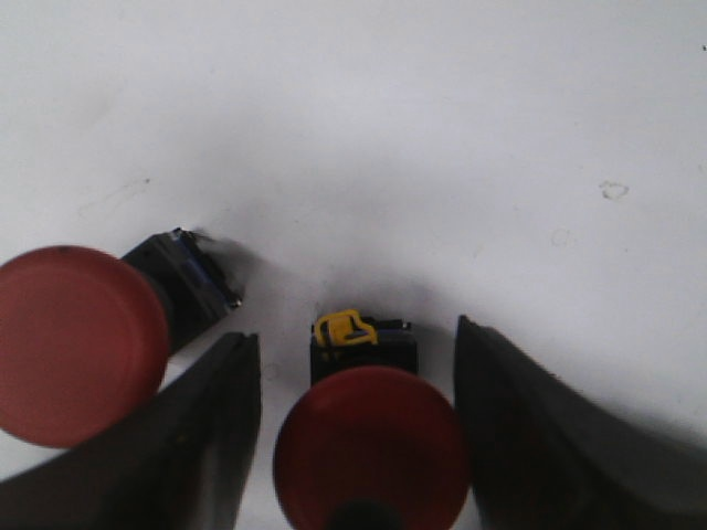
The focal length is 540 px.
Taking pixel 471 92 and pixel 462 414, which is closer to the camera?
pixel 462 414

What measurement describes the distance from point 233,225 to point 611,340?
132 millimetres

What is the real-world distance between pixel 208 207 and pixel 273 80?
4.7 centimetres

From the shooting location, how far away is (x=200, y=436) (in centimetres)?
8.5

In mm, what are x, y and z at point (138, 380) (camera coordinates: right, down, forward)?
(-41, 26, 103)

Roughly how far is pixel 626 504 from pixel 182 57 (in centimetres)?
16.9

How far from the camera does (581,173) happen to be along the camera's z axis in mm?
182

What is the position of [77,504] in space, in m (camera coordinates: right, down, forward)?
(-0.031, 0.030, 0.062)

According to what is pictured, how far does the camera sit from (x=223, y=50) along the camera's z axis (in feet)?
0.583

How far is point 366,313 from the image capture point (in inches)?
7.10

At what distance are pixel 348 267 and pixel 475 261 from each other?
0.043 m

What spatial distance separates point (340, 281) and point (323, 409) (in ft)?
0.258

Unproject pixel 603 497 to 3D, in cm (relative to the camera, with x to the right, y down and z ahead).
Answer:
(3.0, 3.1, 6.6)

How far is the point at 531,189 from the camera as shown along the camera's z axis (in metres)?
0.181

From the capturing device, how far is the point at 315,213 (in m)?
0.179

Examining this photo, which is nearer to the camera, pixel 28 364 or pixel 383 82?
pixel 28 364

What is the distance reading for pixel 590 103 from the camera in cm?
18.2

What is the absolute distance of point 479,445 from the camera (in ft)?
0.349

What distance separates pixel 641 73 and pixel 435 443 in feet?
0.484

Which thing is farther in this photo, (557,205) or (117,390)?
(557,205)

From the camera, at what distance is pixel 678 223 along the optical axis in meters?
0.183
